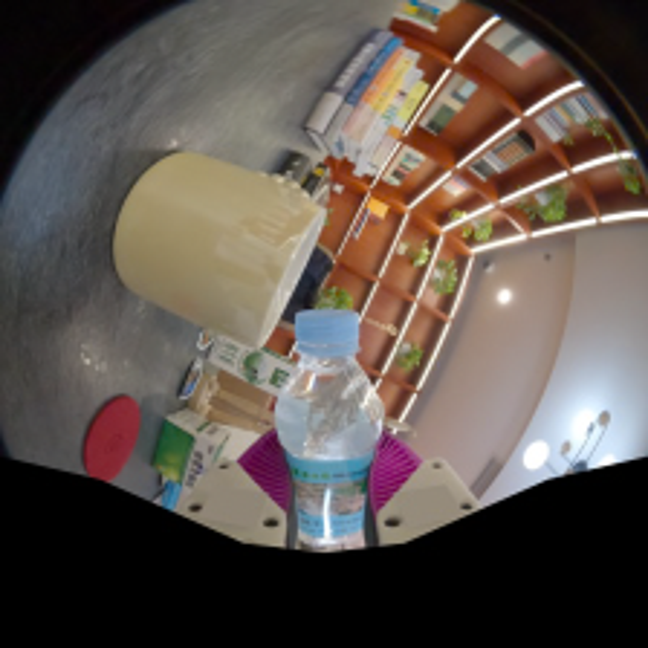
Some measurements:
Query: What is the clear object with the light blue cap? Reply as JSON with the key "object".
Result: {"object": "water bottle"}
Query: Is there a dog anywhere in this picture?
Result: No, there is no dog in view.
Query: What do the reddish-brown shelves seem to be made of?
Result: Wood
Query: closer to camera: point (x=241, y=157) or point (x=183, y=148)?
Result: Point (x=183, y=148) is the nearer one.
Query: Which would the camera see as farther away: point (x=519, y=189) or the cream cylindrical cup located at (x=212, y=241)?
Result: Point (x=519, y=189) is more distant.
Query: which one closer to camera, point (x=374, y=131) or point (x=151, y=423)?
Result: That would be point (x=151, y=423).
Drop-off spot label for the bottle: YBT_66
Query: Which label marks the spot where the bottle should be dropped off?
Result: YBT_66
